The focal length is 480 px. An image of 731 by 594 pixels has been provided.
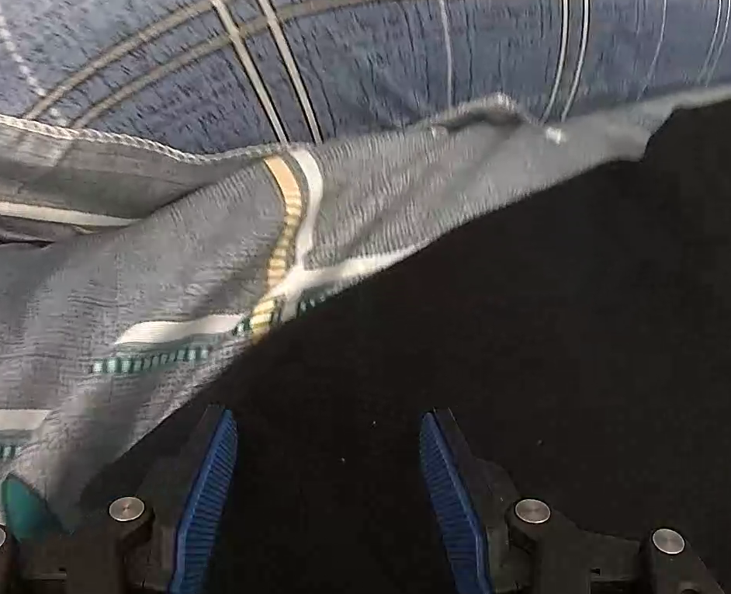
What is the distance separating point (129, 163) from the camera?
16.2 cm

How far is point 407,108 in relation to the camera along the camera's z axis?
205 millimetres

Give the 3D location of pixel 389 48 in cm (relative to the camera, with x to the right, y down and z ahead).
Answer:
(1.1, -10.2, 17.7)

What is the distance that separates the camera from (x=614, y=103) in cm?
25.1

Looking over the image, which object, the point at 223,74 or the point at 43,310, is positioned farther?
the point at 223,74

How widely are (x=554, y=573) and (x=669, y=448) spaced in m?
0.081

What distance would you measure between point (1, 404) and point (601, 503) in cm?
16.9

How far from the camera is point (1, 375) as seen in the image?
11.1 cm

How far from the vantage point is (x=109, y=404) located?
102mm

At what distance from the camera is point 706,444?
11.5 centimetres

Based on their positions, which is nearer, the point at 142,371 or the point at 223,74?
the point at 142,371

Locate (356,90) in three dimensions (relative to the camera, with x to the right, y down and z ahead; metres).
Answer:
(-0.003, -0.086, 0.187)

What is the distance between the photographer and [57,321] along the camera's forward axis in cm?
13.1

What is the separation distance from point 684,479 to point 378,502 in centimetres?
9.2

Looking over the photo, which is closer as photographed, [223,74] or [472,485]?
[472,485]

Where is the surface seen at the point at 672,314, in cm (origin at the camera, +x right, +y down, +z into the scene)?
(10.3, 0.5, 13.6)

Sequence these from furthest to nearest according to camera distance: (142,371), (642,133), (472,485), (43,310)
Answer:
(642,133), (43,310), (142,371), (472,485)

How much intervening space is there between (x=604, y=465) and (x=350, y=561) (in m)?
0.073

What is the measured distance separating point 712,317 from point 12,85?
0.844 ft

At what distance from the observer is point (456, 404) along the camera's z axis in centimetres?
12.5

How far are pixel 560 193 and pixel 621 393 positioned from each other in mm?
81

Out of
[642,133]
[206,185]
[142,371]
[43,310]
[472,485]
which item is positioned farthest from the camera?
[642,133]

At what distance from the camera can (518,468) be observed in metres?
0.115
